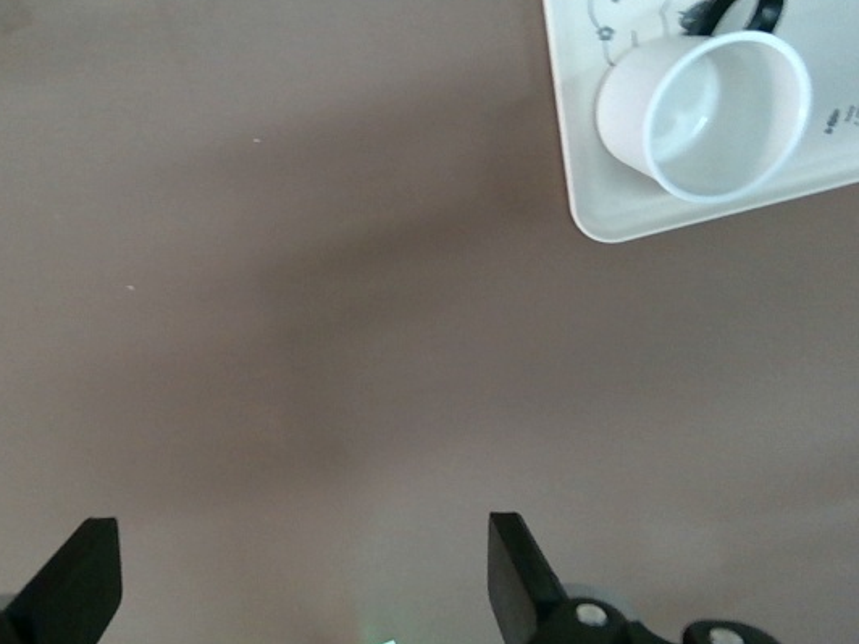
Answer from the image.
To keep the part of the tray at (586,205) in the shot while discarding one half, left or right, which half goes?
Options: right | left
Answer: left
Of the right or left border of the picture, which does the tray at (586,205) sit away from?
Options: right | left
Answer: left
